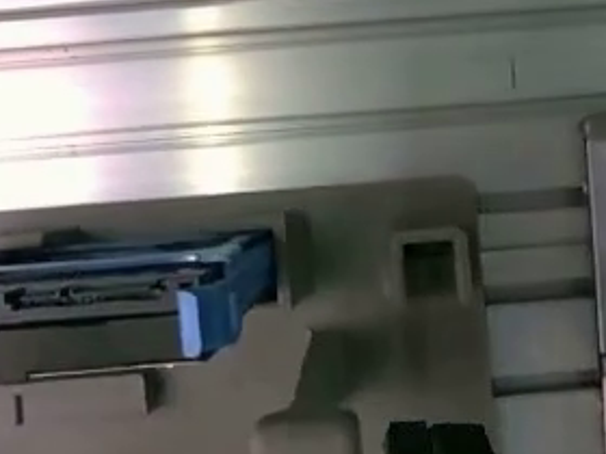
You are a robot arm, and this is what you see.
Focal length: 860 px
How far away from the viewer does point (16, 258) sit? No need to be exact. Reply in plain English.

I'd say 35 cm.

Tell me the distance from the viewpoint to point (537, 368). No need to be exact. Reply in plain English.

38 cm.

How far does the camera sit from point (472, 394)? No need to be exact. Reply in plain English.

I'd say 37 cm.

So how far away from us is point (338, 327) in this picture? No need to be exact. Reply in plain English.

About 37 cm from the camera.

Estimate depth: point (20, 401). No need to be exact. Reply in plain English.

Estimated at 37 cm.

Tell me how far into the scene point (133, 375) sits, measured from the camera. No need to be exact. Reply in plain English.

Roughly 37 cm from the viewpoint.

Depth estimate for point (172, 150), please. No need to be exact. Reply in plain English.

I'd say 38 cm.

